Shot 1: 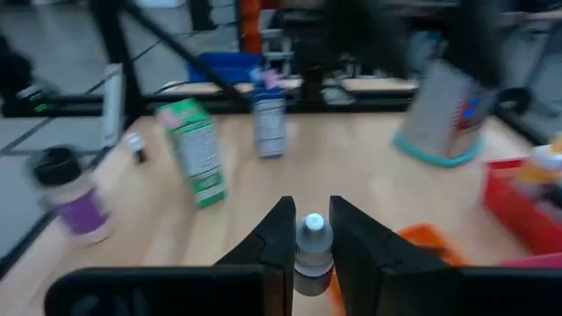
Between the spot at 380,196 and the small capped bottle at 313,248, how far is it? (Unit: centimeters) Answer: The distance is about 31.8 cm.
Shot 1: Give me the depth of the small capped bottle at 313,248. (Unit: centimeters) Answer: Approximately 9.4 cm.
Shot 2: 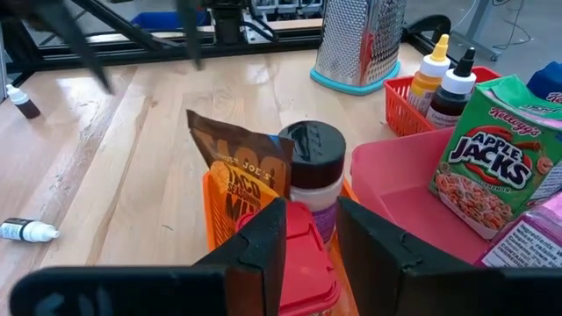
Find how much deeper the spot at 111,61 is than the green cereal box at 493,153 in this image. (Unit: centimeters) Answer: The gap is 30.4 cm.
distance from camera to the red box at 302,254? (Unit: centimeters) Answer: 15.5 cm.
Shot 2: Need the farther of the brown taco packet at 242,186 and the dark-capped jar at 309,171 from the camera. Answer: The brown taco packet lies farther out.
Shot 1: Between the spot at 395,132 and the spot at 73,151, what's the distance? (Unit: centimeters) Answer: It's about 48.0 cm.
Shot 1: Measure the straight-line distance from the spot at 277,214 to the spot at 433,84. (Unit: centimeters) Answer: I get 40.6 cm.
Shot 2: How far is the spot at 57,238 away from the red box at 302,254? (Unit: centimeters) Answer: About 24.4 cm apart.
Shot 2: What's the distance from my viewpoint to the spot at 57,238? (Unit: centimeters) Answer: Estimated at 26.0 cm.
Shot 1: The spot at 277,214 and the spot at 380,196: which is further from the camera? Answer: It would be the spot at 380,196.
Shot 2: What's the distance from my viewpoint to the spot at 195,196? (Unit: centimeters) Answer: 29.4 cm, roughly.
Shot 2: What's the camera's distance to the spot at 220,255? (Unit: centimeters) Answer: 6.2 cm.
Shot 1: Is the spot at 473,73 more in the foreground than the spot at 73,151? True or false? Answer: True
